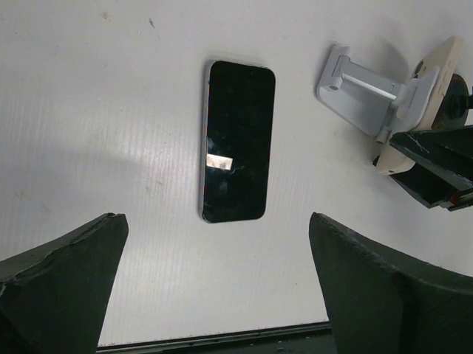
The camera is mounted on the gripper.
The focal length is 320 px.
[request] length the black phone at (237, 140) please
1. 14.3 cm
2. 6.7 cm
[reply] 1. 14.3 cm
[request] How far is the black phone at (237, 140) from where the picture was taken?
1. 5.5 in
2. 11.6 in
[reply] 2. 11.6 in
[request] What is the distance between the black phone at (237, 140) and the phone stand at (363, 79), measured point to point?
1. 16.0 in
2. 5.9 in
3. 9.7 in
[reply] 2. 5.9 in
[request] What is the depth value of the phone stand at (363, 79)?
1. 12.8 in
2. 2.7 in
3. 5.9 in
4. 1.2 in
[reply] 1. 12.8 in
